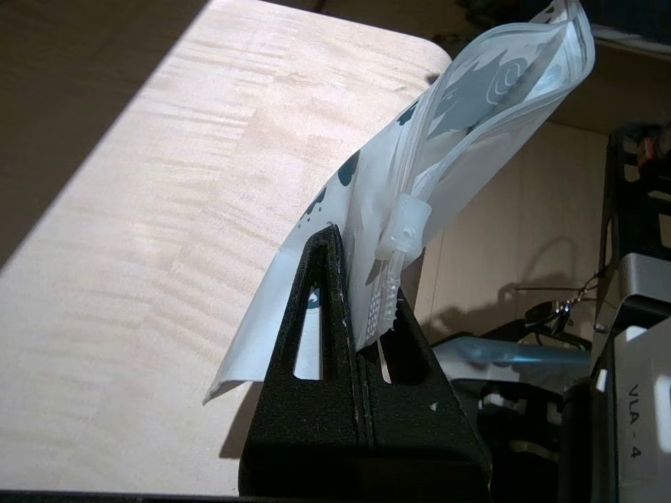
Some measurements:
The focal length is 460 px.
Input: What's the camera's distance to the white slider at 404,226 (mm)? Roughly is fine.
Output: 95
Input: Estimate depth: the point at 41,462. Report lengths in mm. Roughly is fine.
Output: 179
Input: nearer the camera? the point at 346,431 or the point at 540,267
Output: point at 346,431
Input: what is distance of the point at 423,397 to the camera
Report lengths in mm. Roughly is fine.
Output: 79
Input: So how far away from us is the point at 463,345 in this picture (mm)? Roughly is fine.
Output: 778
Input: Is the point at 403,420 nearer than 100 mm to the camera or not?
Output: yes
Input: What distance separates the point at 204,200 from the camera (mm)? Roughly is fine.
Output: 262
